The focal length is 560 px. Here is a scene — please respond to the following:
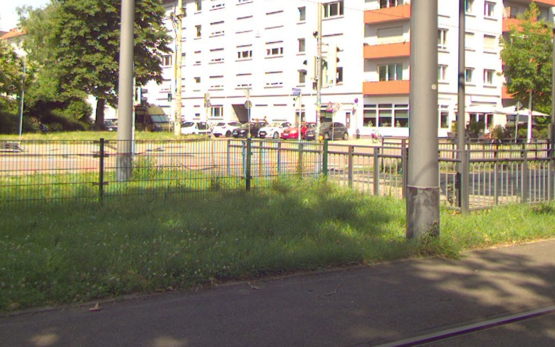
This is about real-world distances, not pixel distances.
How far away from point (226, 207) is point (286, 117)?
42.1 meters

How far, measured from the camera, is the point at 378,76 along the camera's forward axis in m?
46.7

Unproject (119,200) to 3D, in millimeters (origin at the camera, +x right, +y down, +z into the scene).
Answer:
(-2395, 402, 8375)

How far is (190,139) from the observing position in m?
32.8

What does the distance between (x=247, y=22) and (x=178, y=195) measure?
166 ft

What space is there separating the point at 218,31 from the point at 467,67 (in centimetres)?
2543

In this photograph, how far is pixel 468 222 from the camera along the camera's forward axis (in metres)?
7.78

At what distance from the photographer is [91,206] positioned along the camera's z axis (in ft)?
26.2

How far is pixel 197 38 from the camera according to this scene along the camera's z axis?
204ft

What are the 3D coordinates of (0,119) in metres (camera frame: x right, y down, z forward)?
(-17.00, -3.07, 32.87)

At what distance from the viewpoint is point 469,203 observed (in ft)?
28.5

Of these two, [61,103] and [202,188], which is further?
[61,103]

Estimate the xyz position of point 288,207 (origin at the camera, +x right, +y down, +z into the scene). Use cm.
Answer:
(14, 46, 815)

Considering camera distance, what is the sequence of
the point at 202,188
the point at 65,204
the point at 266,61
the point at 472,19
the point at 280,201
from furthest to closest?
the point at 266,61 > the point at 472,19 > the point at 202,188 > the point at 280,201 > the point at 65,204

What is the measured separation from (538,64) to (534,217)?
3218 centimetres

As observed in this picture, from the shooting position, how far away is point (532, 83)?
3878cm

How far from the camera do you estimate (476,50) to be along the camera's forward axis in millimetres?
50059

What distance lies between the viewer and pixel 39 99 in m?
40.0

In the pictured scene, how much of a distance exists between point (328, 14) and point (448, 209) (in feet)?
145

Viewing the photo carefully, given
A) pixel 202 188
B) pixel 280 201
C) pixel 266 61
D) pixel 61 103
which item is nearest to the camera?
pixel 280 201

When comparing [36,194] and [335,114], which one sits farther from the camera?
[335,114]

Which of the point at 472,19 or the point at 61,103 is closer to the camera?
the point at 61,103

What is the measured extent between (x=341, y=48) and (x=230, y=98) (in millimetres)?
14645
